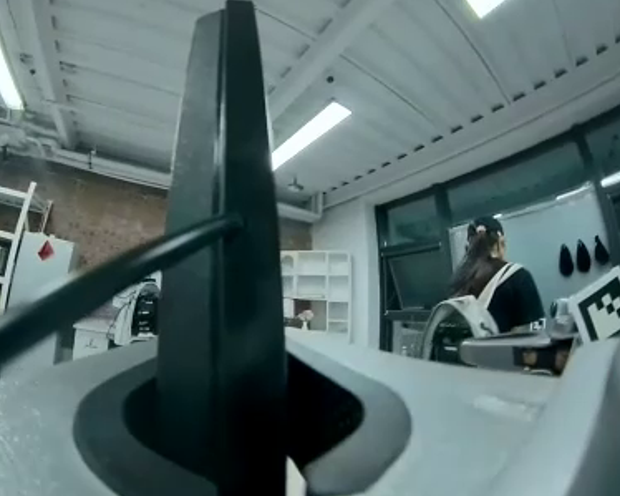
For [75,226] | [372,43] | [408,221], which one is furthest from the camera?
[408,221]

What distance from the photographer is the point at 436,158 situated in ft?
8.893

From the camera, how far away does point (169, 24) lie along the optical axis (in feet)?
3.519

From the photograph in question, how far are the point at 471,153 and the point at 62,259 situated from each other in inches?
166.42

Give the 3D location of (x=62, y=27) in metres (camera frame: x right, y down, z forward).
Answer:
(-1.670, -1.552, 0.766)

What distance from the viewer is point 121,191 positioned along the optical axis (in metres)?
2.489

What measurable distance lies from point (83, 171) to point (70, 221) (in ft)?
2.212

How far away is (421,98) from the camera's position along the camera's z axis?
2.037 metres

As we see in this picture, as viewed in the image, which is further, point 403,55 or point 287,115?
point 287,115

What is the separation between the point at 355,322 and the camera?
3446 millimetres

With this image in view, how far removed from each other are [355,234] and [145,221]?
2.862 m

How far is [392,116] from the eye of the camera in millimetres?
2287

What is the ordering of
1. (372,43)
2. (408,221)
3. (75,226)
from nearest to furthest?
(372,43) < (75,226) < (408,221)

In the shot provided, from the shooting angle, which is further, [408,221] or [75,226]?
[408,221]

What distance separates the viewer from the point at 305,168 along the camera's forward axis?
3231mm

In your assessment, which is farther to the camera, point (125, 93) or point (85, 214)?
point (85, 214)

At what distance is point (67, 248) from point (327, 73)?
281.1 cm

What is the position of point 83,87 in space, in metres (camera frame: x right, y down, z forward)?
(-1.985, -1.433, 1.357)

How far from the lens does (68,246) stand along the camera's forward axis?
5.441ft

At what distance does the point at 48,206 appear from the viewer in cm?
184.7

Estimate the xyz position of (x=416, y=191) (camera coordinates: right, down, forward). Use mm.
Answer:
(1450, -709, 3342)

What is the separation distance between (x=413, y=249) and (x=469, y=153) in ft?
4.418

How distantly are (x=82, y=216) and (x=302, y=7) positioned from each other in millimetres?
3098
